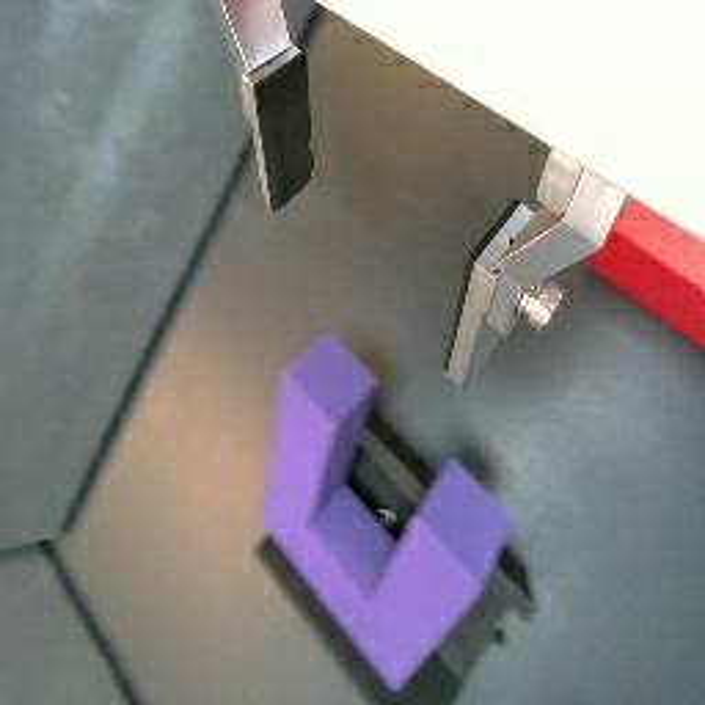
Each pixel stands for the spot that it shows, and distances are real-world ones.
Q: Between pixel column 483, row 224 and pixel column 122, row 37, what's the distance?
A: I'd say 24.0 centimetres.
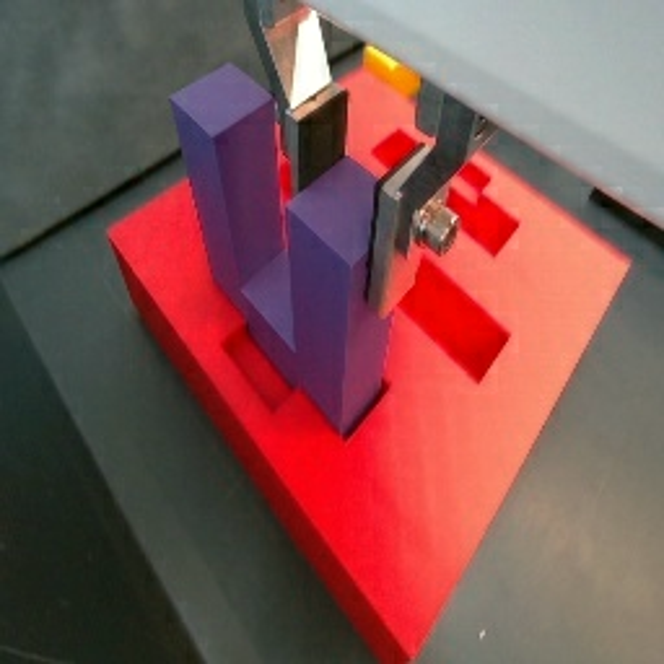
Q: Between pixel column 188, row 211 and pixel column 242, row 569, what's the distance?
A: I'd say 15.9 centimetres.
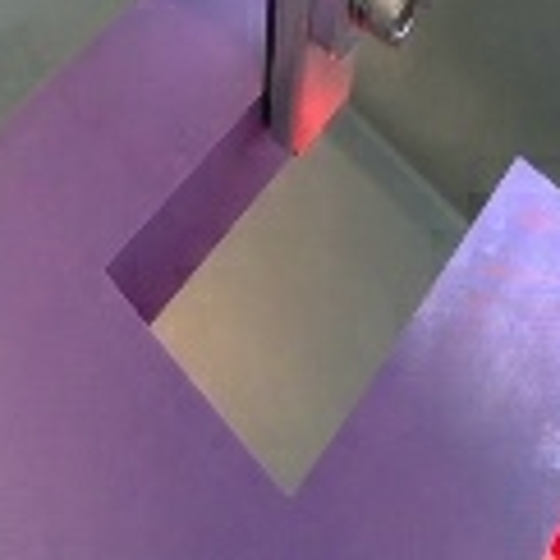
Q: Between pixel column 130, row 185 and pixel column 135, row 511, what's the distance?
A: I'd say 4.0 centimetres.
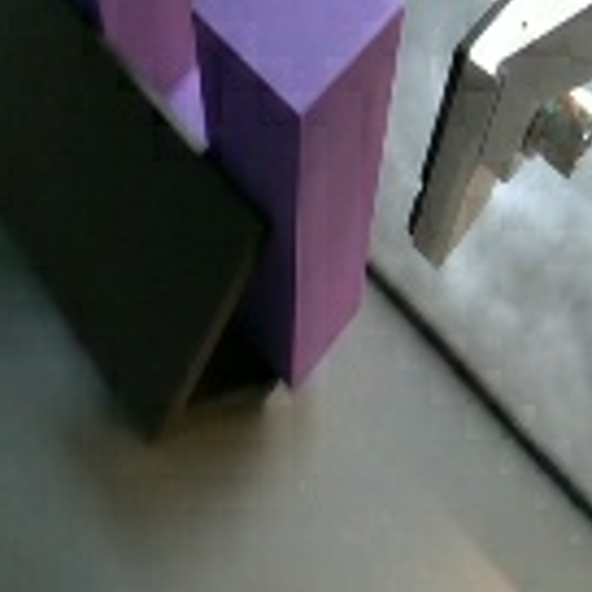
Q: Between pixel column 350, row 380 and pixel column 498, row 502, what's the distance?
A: I'd say 6.9 centimetres.
